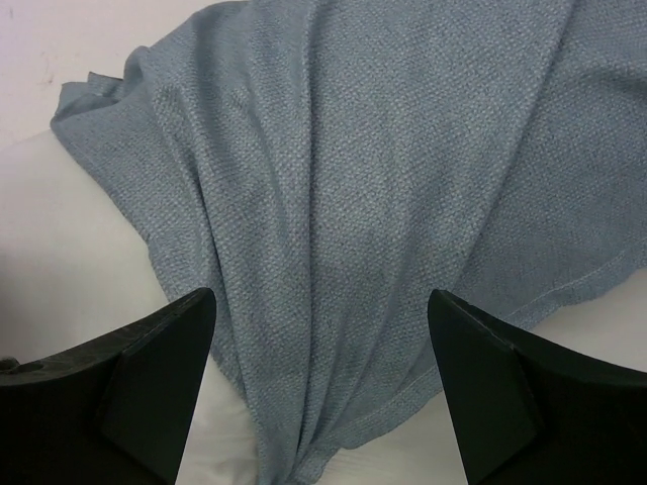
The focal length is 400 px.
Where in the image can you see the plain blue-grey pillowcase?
(383,152)

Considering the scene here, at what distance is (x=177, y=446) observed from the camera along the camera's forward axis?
114 millimetres

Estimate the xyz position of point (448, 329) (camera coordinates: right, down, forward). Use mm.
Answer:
(39, 27, 122)

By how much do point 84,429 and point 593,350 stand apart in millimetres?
374

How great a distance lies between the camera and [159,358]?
101 mm

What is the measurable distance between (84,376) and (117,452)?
0.071 feet

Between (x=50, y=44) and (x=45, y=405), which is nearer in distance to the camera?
(x=45, y=405)

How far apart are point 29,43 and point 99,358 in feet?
1.986

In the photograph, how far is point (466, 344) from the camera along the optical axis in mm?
106

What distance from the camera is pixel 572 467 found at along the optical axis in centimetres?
6.4

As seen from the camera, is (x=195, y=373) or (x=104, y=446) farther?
(x=195, y=373)

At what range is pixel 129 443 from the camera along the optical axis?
86 mm

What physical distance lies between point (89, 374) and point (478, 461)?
92mm

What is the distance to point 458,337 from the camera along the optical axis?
11.2cm

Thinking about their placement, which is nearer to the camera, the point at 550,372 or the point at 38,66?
the point at 550,372

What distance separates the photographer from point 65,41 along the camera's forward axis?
49.9cm

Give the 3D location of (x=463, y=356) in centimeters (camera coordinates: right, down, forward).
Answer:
(3.9, 3.2, 10.9)

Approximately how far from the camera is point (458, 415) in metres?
0.114
